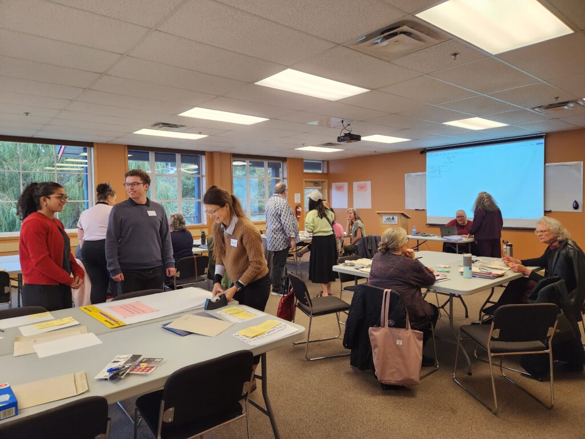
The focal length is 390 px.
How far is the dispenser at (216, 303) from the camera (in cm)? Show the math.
Opposite edges: (204, 306), (227, 299)
Physical span ≈ 17.1 cm
Span in the image = √((227 − 204)² + (306 − 299)²) = 24 px
Depth = focal length × physical span / span in the image = 390 × 17.1 / 24 = 277.9 cm
